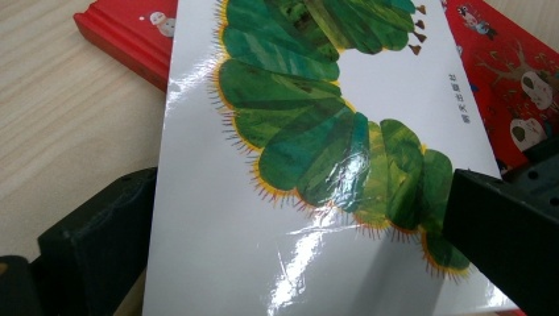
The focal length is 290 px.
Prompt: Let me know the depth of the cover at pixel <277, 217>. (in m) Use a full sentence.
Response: The z-distance from the camera to the cover at pixel <277, 217> is 0.076 meters.

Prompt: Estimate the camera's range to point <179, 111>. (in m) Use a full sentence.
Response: Point <179, 111> is at a depth of 0.079 meters.

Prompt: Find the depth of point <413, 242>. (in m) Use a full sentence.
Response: Along the camera's viewing axis, point <413, 242> is 0.085 meters out.

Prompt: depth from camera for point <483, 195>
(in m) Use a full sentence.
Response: Along the camera's viewing axis, point <483, 195> is 0.072 meters out.

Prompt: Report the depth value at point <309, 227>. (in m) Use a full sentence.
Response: The z-distance from the camera to point <309, 227> is 0.077 meters.

